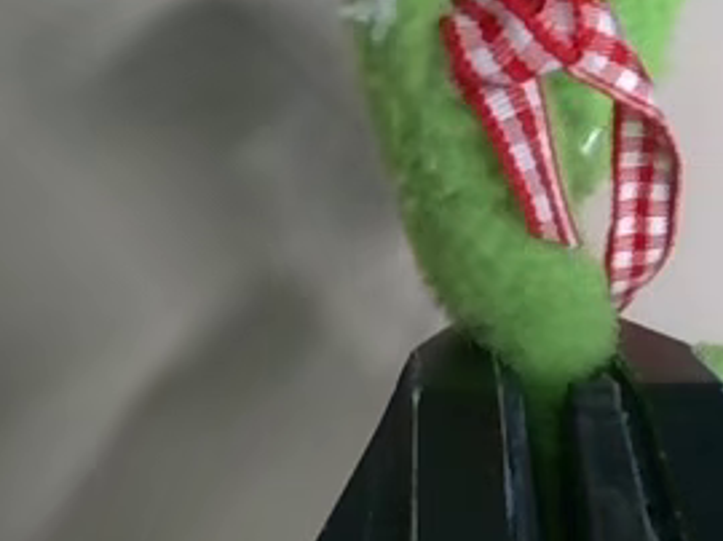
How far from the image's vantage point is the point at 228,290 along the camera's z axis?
0.466 feet

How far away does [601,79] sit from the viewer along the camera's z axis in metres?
0.09

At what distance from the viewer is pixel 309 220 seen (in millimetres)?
157

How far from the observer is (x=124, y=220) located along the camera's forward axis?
0.14m

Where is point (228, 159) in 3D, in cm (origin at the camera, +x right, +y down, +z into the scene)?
(-1.9, -1.6, 15.4)

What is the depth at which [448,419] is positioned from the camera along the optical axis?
7.1cm

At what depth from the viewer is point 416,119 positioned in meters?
0.08

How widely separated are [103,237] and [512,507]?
84 millimetres

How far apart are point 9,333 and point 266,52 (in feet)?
0.23

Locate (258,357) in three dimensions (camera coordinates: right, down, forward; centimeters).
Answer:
(-1.3, 1.1, 13.9)

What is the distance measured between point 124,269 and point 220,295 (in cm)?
1.3

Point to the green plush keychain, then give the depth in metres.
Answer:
(518, 121), 0.080 metres

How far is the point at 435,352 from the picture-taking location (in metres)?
0.08

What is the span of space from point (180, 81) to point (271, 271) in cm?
3.2

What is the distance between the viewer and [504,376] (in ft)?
0.25
